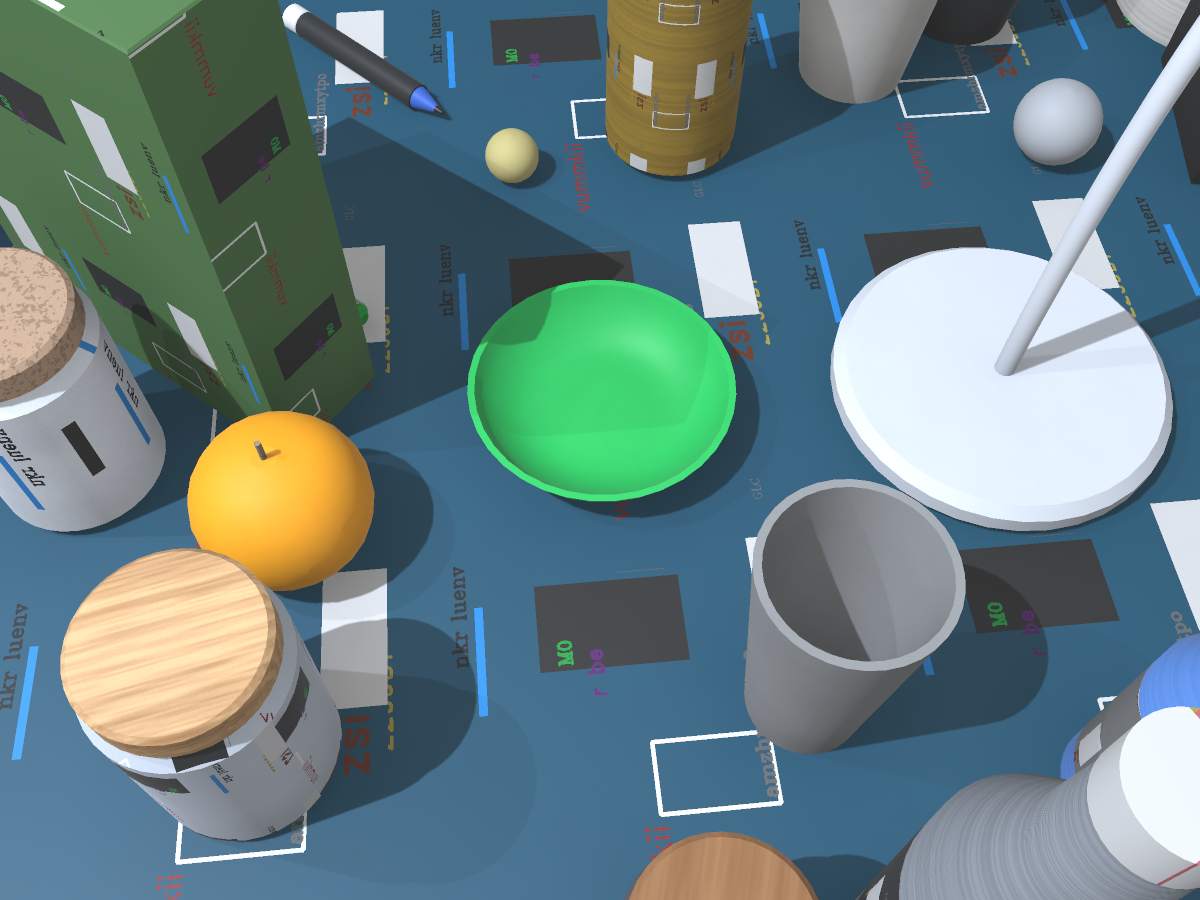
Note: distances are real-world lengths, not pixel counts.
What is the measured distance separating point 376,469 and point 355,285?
0.105 meters

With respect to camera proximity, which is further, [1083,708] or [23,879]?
[1083,708]

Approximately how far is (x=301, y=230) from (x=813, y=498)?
0.213m

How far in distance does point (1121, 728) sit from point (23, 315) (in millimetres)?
408

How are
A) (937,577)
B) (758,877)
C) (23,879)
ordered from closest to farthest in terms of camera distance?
1. (758,877)
2. (937,577)
3. (23,879)

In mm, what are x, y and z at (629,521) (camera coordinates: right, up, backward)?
(13, -31, -510)

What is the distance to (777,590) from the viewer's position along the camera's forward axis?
16.99 inches

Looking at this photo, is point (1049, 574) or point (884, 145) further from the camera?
point (884, 145)

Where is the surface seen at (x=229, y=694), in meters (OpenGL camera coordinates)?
(-0.110, -0.073, -0.355)

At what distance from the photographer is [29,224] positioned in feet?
1.651

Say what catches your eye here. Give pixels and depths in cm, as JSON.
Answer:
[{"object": "bowl", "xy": [601, 390], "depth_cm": 54.1}, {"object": "ball", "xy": [1058, 121], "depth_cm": 59.0}]

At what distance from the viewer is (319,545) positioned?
0.451m

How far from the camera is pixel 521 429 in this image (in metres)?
0.527

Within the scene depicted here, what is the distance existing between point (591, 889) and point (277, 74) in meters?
0.302

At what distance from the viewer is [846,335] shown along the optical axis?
542mm

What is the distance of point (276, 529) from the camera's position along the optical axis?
1.452ft

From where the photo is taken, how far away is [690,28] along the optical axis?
1.743ft

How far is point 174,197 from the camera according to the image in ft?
1.279
